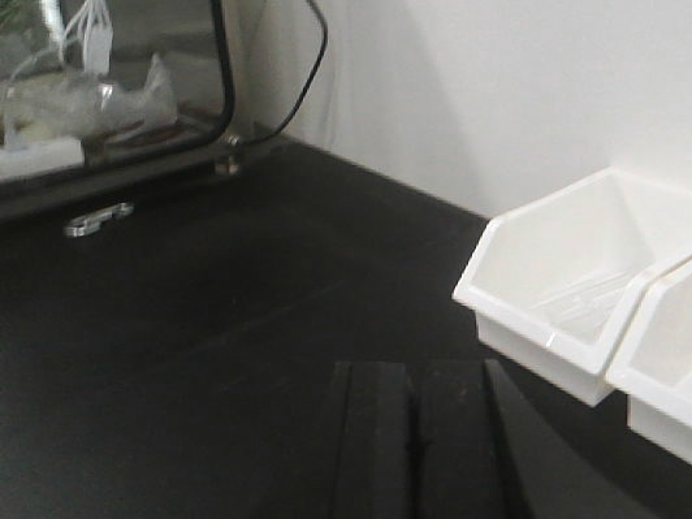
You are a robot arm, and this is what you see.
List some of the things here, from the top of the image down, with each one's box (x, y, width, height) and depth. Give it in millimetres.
white cable: [0, 44, 59, 107]; 881 mm
clear plastic bag: [5, 55, 173, 84]; 893 mm
small silver metal object: [64, 202, 70, 36]; 865 mm

